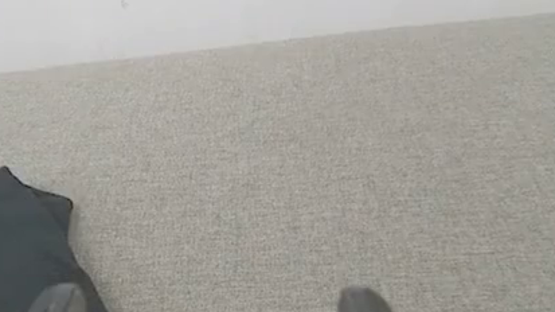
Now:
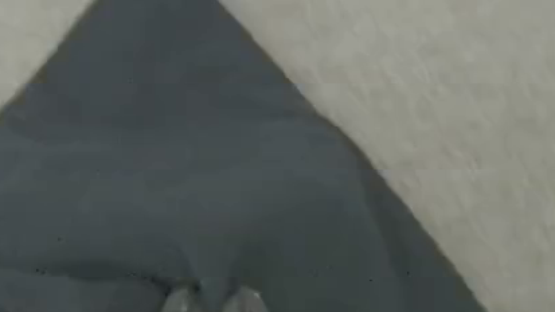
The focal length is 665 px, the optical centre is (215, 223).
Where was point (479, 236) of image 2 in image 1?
out of view
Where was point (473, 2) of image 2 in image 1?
out of view
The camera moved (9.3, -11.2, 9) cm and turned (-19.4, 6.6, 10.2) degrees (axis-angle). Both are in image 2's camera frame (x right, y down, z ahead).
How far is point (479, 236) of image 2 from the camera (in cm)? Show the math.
In image 1: out of view, so can't triangulate
Depth by eye: about 20.3 cm
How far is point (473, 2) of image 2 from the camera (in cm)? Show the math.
In image 1: out of view, so can't triangulate
Depth by eye: about 25.6 cm
